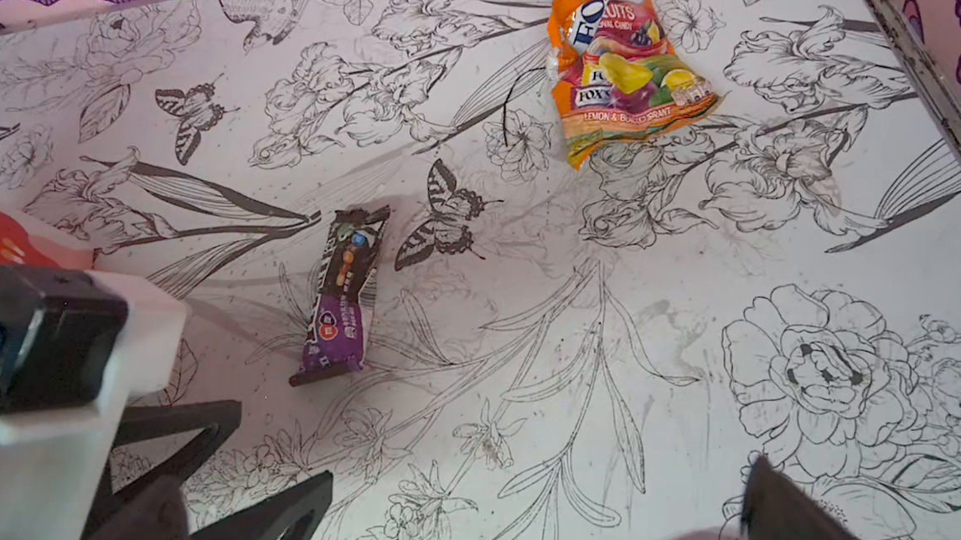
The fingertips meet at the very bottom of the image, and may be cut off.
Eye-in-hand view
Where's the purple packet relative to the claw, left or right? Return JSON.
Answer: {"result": "left"}
